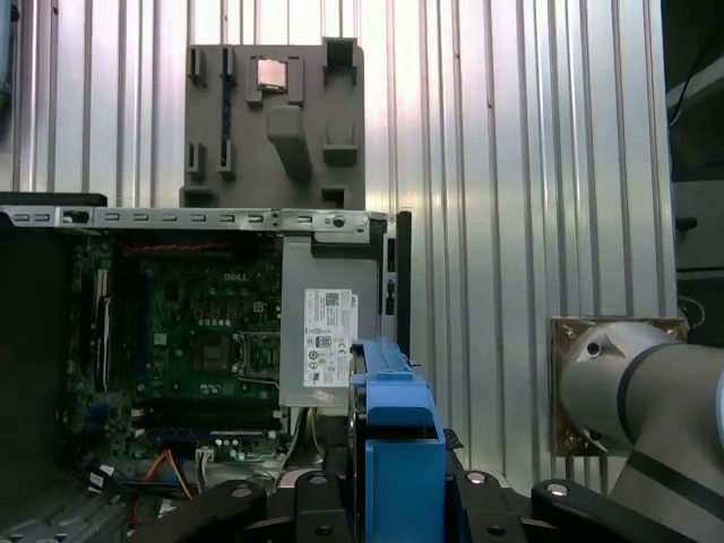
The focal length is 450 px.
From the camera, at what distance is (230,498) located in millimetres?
105

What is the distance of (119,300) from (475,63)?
1.581 feet

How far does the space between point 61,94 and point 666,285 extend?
2.480 ft

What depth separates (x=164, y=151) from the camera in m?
0.524

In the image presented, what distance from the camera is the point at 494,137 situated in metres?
0.539

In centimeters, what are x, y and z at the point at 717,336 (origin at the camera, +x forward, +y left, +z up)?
(134.0, -108.3, -18.1)

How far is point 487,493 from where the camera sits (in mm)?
107

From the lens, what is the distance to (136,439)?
485 millimetres

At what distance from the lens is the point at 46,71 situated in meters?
0.525

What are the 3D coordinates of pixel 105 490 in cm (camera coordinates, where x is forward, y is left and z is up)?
(41.9, 24.0, -20.2)

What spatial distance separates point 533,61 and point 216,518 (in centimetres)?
60.0

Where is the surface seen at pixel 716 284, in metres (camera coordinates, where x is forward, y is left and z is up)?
(1.028, -0.828, -0.018)

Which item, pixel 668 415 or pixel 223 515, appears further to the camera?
pixel 668 415

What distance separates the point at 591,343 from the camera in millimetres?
494

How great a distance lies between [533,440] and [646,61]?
483 mm

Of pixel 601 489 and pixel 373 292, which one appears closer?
pixel 373 292

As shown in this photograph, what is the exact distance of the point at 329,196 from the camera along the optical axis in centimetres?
49.5

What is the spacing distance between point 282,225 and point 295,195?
0.586 feet

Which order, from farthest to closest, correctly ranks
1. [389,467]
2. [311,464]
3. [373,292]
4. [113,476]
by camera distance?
[311,464] → [113,476] → [373,292] → [389,467]

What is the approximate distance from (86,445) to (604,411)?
1.766ft

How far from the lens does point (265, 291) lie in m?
0.499

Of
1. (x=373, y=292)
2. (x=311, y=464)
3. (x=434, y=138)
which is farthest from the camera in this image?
(x=434, y=138)

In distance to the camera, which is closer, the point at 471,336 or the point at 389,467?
the point at 389,467
